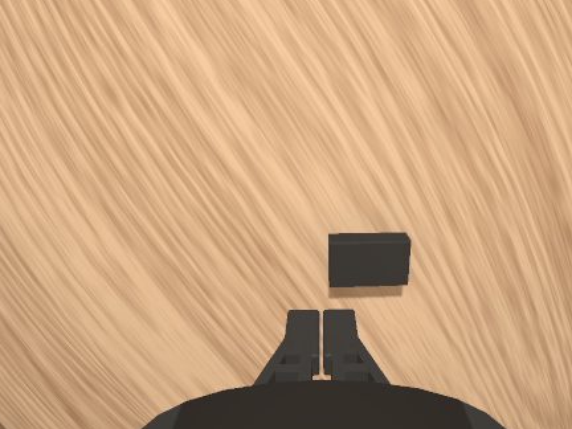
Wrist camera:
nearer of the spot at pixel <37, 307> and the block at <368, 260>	The block at <368, 260>
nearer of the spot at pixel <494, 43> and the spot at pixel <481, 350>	The spot at pixel <494, 43>
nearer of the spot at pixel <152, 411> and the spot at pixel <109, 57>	The spot at pixel <109, 57>
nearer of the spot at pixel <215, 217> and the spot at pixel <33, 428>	The spot at pixel <215, 217>
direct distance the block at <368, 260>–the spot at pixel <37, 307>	303mm
